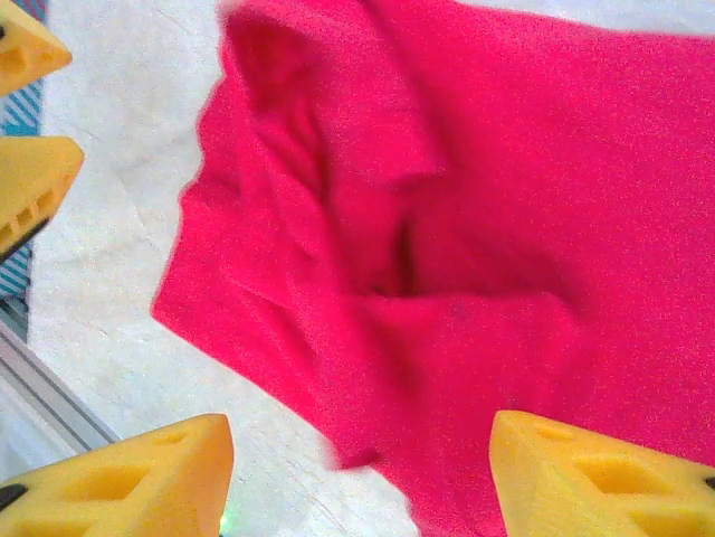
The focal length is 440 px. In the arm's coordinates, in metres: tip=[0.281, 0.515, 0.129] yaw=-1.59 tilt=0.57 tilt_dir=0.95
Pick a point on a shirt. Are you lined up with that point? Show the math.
Shirt: pixel (447, 224)
Where the gripper would land: (472, 323)
Error right in the image ≈ -0.012 m
Error up in the image ≈ 0.040 m
Image right, in the arm's axes = (cos(yaw), sin(yaw)) = (cos(-1.59), sin(-1.59)) = (-0.019, -1.000)
Image up, in the arm's axes = (-sin(yaw), cos(yaw)) = (1.000, -0.019)
Move = error right * image right + error up * image up = -0.012 * (-0.019, -1.000) + 0.040 * (1.000, -0.019) = (0.040, 0.011) m
New position = tip + move = (0.281, 0.515) + (0.040, 0.011) = (0.321, 0.526) m
Length of the move = sqrt(0.040^2 + 0.011^2) = 0.041 m
Lined up (within 0.02 m)? 0.041 >= 0.02, so no
